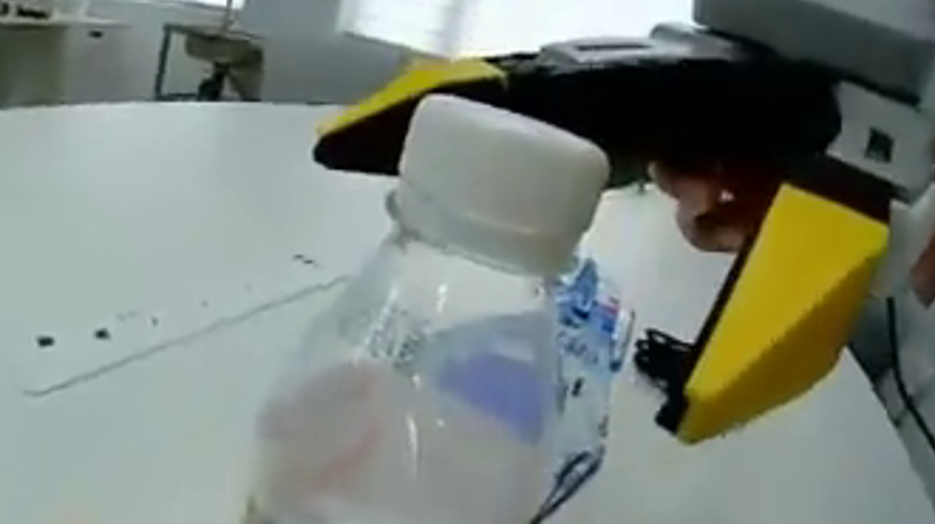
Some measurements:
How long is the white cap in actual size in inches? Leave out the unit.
1.2

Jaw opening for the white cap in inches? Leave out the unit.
0.8

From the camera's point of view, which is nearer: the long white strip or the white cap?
white cap

